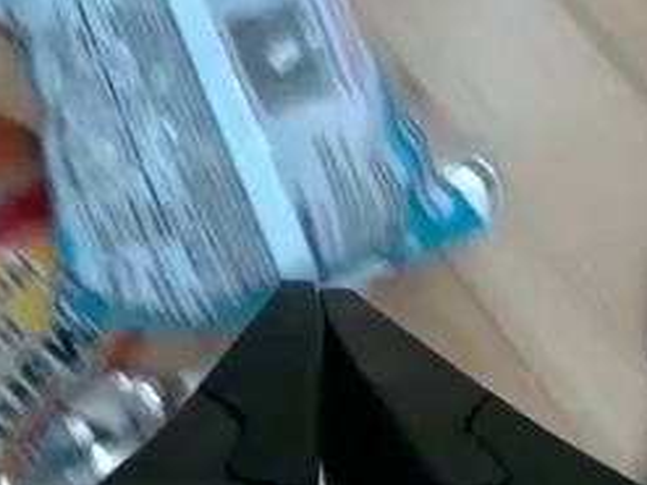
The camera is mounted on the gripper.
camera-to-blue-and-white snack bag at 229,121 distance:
0.22 m.
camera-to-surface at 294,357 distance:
0.08 m.
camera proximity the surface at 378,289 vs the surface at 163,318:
The surface at 163,318.
